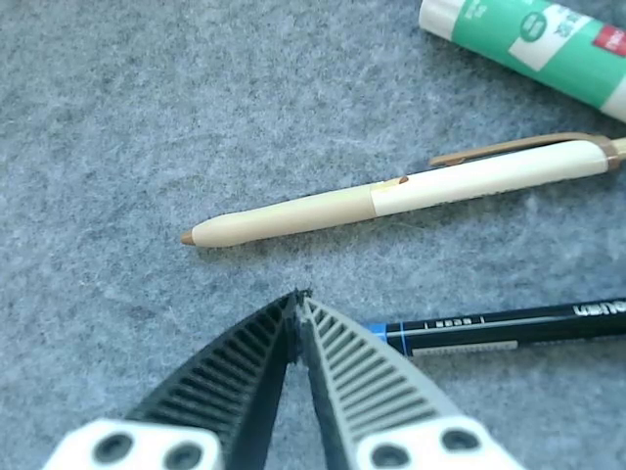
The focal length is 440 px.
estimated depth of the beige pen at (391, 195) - 5.2in.
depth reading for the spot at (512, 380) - 4.9in.
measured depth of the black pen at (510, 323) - 4.7in.
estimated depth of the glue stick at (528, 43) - 4.8in.
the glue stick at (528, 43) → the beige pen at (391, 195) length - 2.2in.
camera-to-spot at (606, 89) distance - 4.6in.
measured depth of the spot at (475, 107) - 5.4in.
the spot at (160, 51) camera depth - 6.9in.
